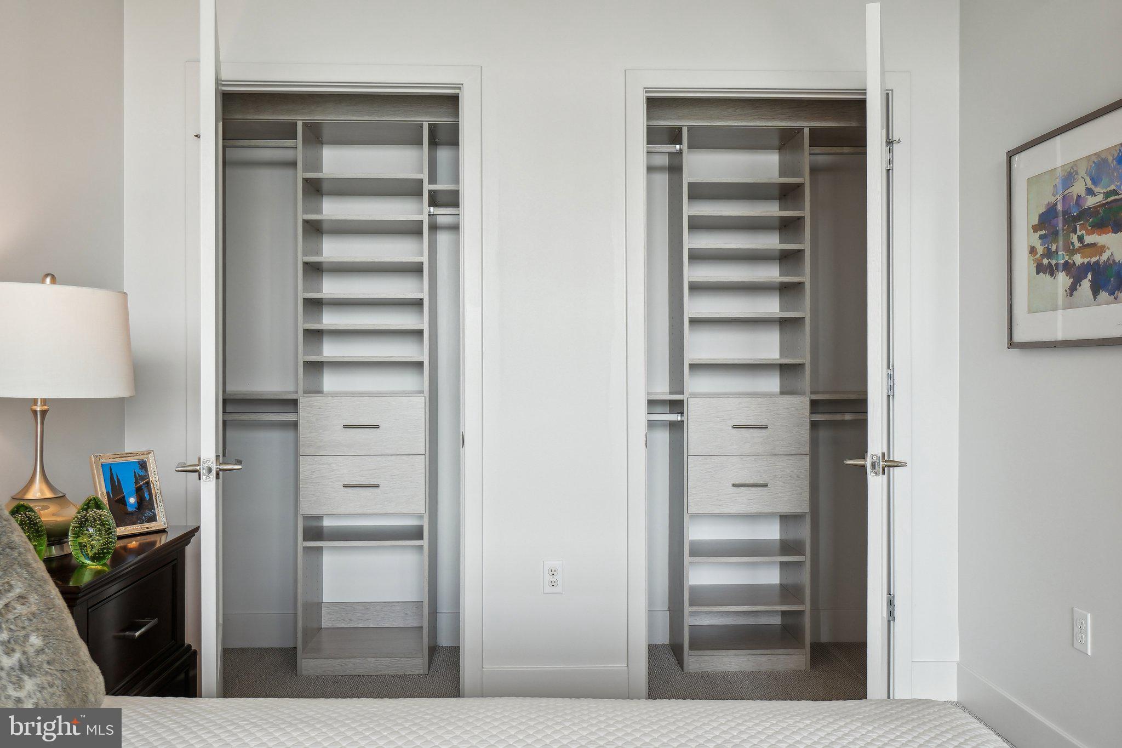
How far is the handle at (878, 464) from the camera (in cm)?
230.4
